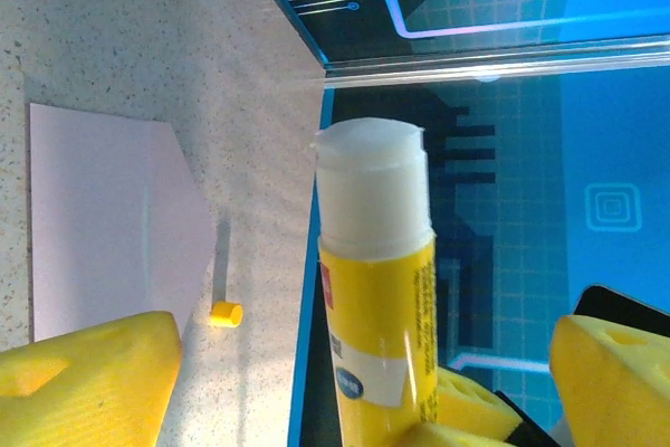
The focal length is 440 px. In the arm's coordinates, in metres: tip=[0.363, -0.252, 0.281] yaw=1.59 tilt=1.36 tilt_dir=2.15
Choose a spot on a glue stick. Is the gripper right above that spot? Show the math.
Glue stick: at (374, 292)
Going straight down, the gripper lands at: (363, 338)
Gap right in the image ≈ -0.008 m (as if seen from straight overhead; perspective puts the point's pixel right of the landing spot)
Gap up in the image ≈ 0.011 m
Image right, in the arm's axes = (cos(yaw), sin(yaw)) = (cos(1.59), sin(1.59)) = (-0.019, 1.000)
Image up, in the arm's axes = (-sin(yaw), cos(yaw)) = (-1.000, -0.019)
Move = gap right × image right + gap up × image up = -0.008 × (-0.019, 1.000) + 0.011 × (-1.000, -0.019) = (-0.011, -0.008) m
Goal = tip + move = (0.363, -0.252) + (-0.011, -0.008) = (0.352, -0.260) m
Length of the move = √((-0.011)² + (-0.008)²) = 0.014 m
Lined up (within 0.02 m)? 0.014 < 0.02, so yes
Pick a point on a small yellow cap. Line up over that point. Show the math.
Small yellow cap: at (226, 314)
Going straight down, the gripper lands at: (363, 338)
Gap right in the image ≈ 0.332 m (as if seen from straight overhead; perspective puts the point's pixel left of the landing spot)
Gap up in the image ≈ -0.086 m (as if seen from straight overhead; perspective puts the point's pixel above the landing spot)
Image right, in the arm's axes = (cos(yaw), sin(yaw)) = (cos(1.59), sin(1.59)) = (-0.019, 1.000)
Image up, in the arm's axes = (-sin(yaw), cos(yaw)) = (-1.000, -0.019)
Move = gap right × image right + gap up × image up = 0.332 × (-0.019, 1.000) + (-0.086) × (-1.000, -0.019) = (0.080, 0.334) m
Goal = tip + move = (0.363, -0.252) + (0.080, 0.334) = (0.443, 0.082) m
Length of the move = √(0.080² + 0.334²) = 0.343 m
Already lined up (within 0.02 m)? 0.343 ≥ 0.02, so no
